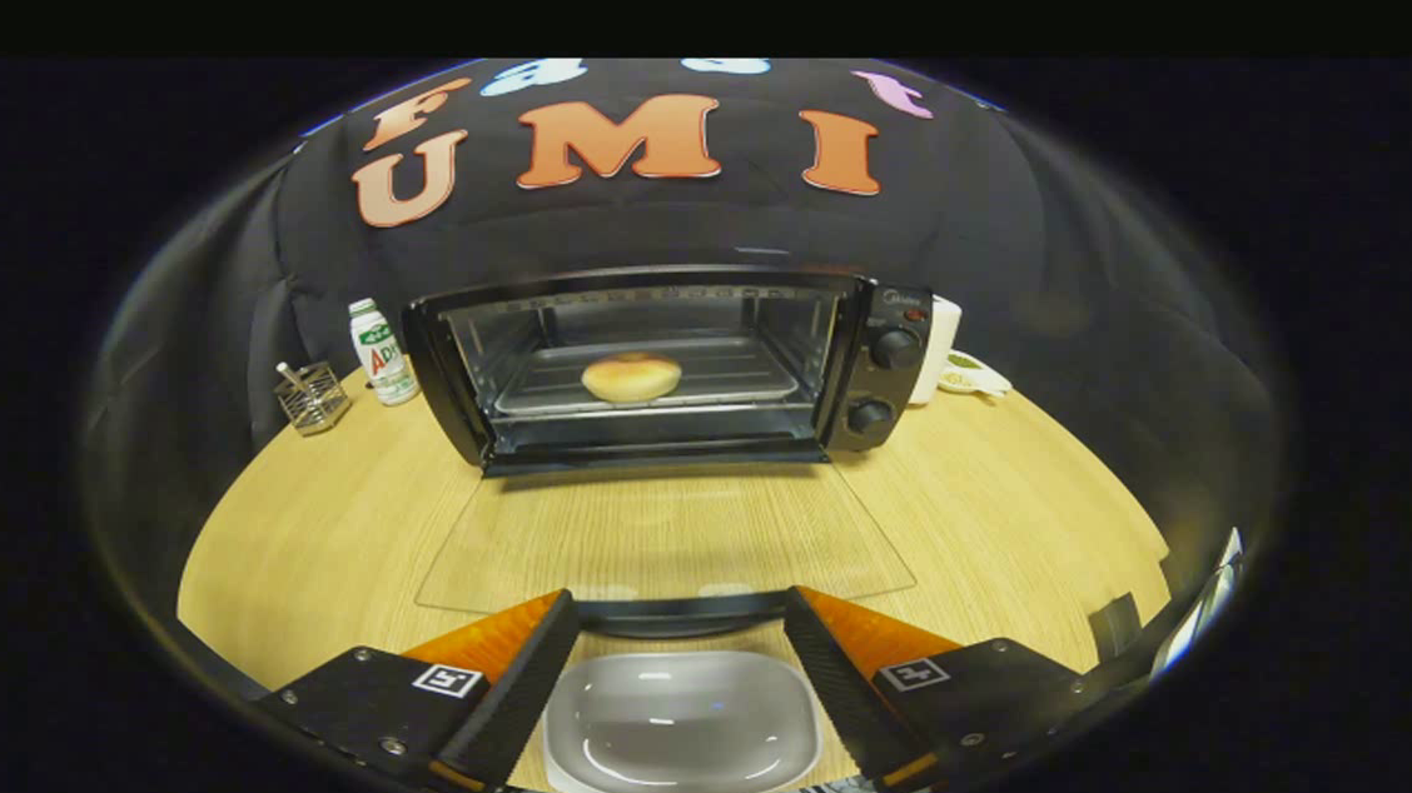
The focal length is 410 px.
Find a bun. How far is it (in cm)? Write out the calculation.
Location: (631, 377)
Endpoints: (584, 384), (680, 373)
Span in pixels = sqrt((680 - 584)^2 + (384 - 373)^2) = 97 px
Physical span ≈ 7.3 cm
Distance = focal length * physical span / span in pixels = 410 * 7.3 / 97 = 30.9 cm
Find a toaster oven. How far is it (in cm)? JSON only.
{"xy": [888, 367], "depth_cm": 26.1}
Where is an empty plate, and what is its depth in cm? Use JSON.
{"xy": [681, 729], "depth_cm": 16.9}
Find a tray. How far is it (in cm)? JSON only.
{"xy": [744, 373], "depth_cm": 35.3}
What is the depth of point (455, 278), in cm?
71.2
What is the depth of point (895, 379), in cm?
27.7
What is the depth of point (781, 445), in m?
0.334
